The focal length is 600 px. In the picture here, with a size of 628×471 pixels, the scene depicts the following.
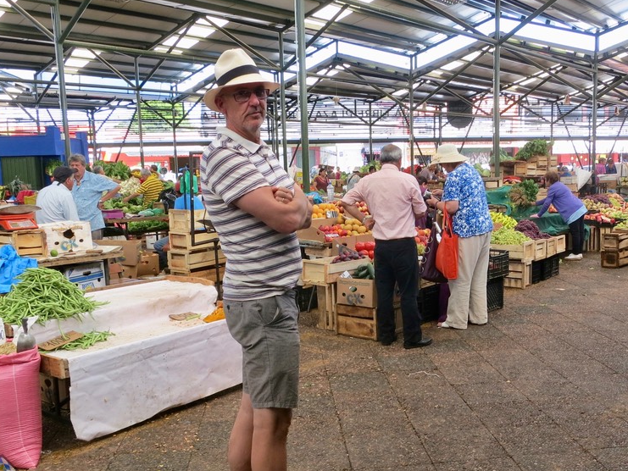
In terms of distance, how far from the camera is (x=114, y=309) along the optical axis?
176 inches

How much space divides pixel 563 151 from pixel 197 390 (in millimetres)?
40900

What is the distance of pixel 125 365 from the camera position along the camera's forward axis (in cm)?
393

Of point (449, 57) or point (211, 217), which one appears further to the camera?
point (449, 57)

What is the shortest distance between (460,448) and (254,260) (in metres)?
1.94

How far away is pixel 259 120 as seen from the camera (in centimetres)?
244

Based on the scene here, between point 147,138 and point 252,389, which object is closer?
point 252,389

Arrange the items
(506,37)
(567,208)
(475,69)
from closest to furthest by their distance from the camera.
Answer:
1. (567,208)
2. (506,37)
3. (475,69)

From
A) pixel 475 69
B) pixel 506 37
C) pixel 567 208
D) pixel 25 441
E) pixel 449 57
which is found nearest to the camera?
pixel 25 441

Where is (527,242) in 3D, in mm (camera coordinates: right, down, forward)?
(2967, 100, 8133)

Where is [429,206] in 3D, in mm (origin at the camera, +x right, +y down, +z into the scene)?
(1357, -342, 6958)

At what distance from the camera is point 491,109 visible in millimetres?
31724

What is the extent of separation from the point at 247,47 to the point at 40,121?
15930 millimetres

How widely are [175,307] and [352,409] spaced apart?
5.44 ft

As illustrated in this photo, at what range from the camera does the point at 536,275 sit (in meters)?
8.52

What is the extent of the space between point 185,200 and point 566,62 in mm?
14546

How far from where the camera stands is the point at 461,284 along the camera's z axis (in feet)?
19.9

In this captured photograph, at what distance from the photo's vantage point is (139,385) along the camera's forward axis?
13.2 ft

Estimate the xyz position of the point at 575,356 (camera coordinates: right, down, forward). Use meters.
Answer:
(2.27, 1.05, 5.04)

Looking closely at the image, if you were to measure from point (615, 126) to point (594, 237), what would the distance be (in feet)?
104

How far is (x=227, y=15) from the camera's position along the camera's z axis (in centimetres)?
1382

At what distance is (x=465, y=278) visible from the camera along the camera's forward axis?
19.8 ft

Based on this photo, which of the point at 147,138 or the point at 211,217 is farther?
the point at 147,138
